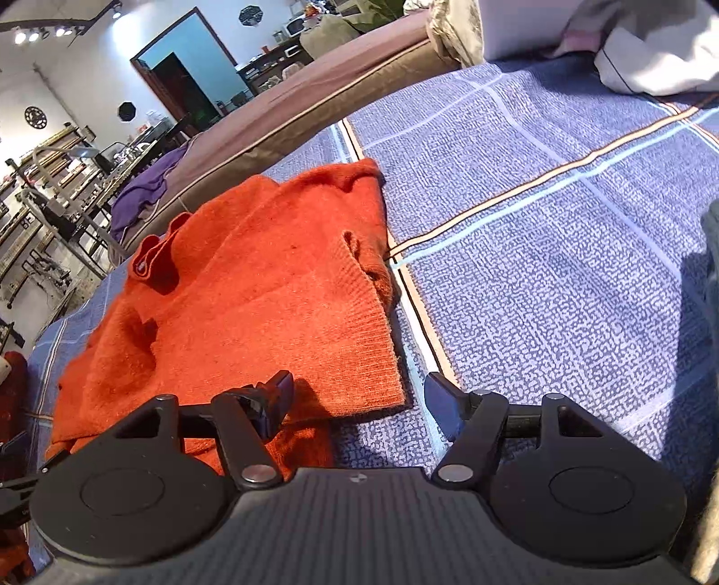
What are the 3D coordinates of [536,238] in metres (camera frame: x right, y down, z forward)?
(0.099, -0.032, 0.170)

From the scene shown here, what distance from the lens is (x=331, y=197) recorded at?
9.38 inches

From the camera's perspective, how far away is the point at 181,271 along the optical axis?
0.29m

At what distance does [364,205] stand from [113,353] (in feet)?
0.75

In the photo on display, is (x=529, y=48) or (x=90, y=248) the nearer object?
(x=529, y=48)

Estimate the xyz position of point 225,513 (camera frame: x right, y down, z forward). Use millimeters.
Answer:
(-23, 37, 45)

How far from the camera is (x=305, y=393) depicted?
0.508 ft

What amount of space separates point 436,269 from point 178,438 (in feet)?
0.53

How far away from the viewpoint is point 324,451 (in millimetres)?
147

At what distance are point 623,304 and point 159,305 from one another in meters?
0.37

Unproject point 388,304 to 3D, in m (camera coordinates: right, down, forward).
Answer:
(0.016, 0.005, 0.187)

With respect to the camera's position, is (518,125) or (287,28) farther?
(287,28)

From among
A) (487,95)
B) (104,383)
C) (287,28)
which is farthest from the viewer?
(287,28)

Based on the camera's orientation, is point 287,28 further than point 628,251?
Yes

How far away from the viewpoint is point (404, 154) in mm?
271

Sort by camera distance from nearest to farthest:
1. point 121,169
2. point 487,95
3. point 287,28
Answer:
point 487,95, point 121,169, point 287,28

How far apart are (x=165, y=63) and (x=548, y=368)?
5415 mm

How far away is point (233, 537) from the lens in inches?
1.53

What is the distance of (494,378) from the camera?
140 millimetres

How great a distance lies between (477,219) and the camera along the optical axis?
0.20 metres

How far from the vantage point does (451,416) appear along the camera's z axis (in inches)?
3.81

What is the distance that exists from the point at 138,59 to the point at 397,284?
17.845 feet

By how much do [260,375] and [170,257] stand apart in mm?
184
